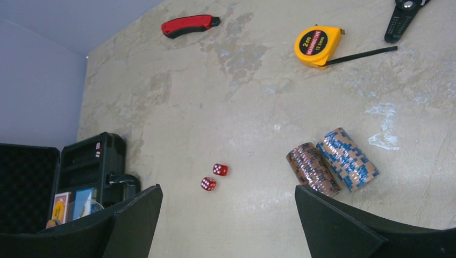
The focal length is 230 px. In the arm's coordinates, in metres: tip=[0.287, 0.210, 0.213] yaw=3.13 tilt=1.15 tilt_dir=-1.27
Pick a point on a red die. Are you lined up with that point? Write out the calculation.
Red die: at (208, 183)
Spot straight below the gripper: (315, 198)
Error right in the picture ≈ -0.161 m
Error up in the picture ≈ 0.029 m
Picture right, in the arm's axes = (cos(yaw), sin(yaw)) = (cos(3.13), sin(3.13)) = (-1.000, 0.012)
Picture up, in the arm's axes = (-sin(yaw), cos(yaw)) = (-0.012, -1.000)
Move = error right × picture right + error up × picture up = -0.161 × (-1.000, 0.012) + 0.029 × (-0.012, -1.000) = (0.161, -0.031) m
Target = tip + move = (0.287, 0.210) + (0.161, -0.031) = (0.448, 0.179) m
Length of the move = √(0.161² + (-0.031)²) = 0.164 m
Lined up (within 0.02 m)? 0.164 ≥ 0.02, so no
